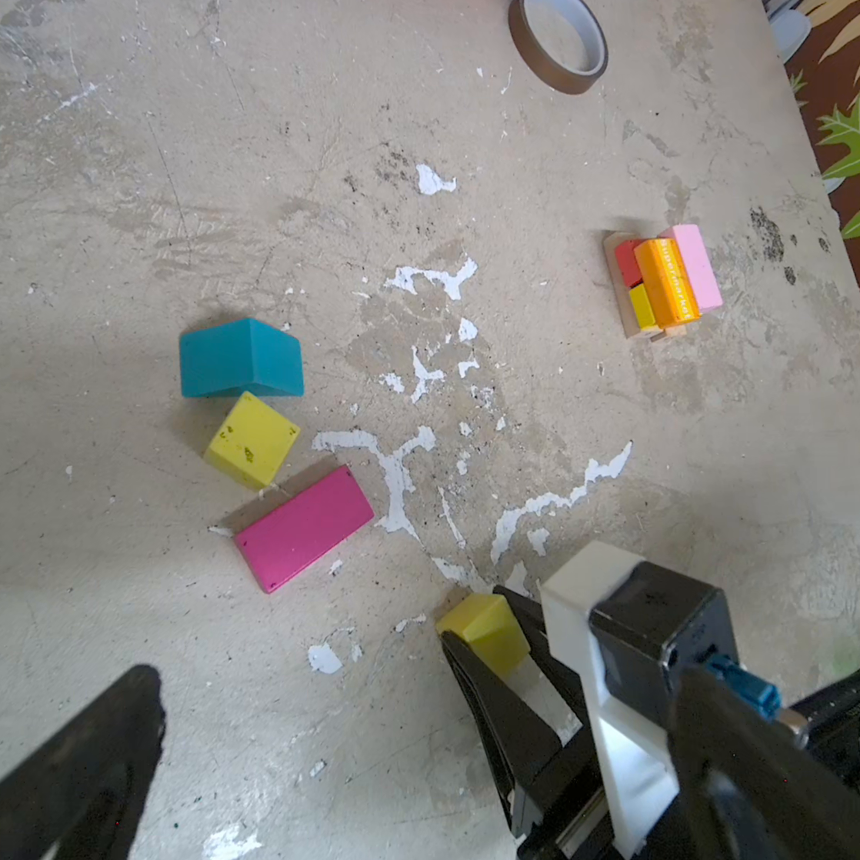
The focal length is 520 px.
The axial distance from the jaws to the yellow block at (x=247, y=451) is 13.1 centimetres.
To line up with the yellow block at (x=247, y=451), the gripper must shift left.
To be level with the magenta slab at (x=329, y=511), the gripper must still advance 13.9 centimetres.
The horizontal offset in the image from the tool tip to the magenta slab at (x=329, y=511) is 3.9 centimetres to the left.
